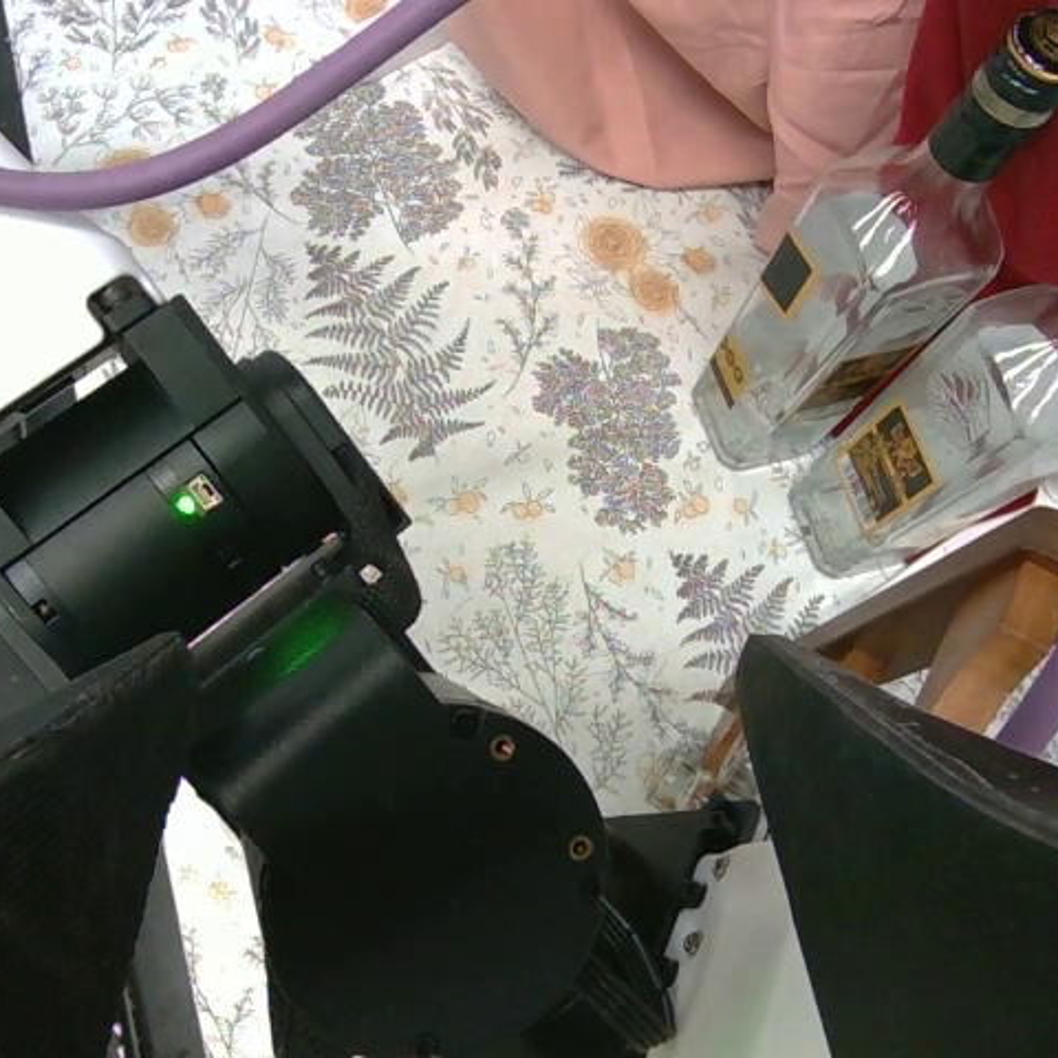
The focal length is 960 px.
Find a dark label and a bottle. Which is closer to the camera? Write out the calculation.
Dark label: pixel (884, 472), depth ≈ 45.1 cm
Bottle: pixel (1021, 391), depth ≈ 36.6 cm
Comparison: 36.6 < 45.1
Closer to the camera: bottle
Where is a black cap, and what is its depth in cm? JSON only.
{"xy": [1041, 60], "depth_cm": 30.5}
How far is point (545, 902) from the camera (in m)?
0.150
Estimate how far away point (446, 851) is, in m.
0.146
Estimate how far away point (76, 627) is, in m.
0.190
